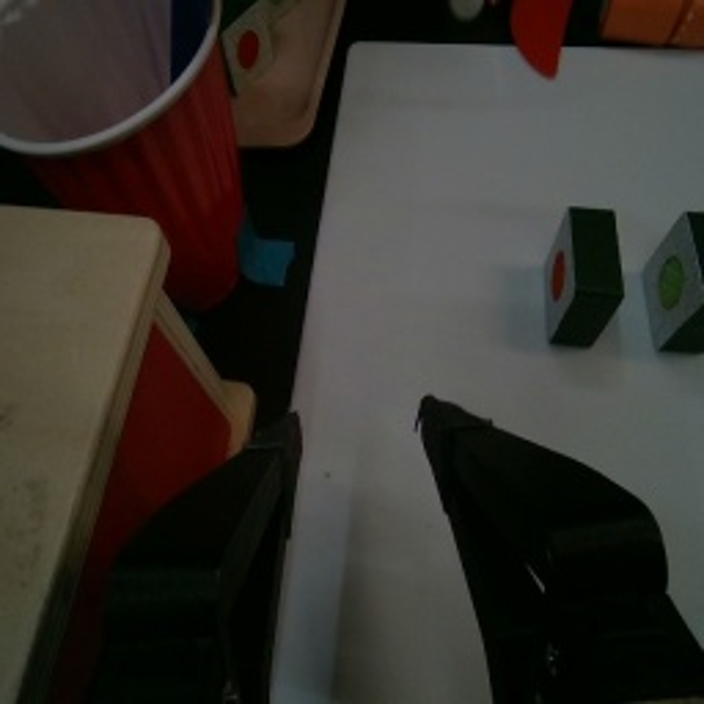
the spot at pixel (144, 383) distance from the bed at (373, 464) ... not visible
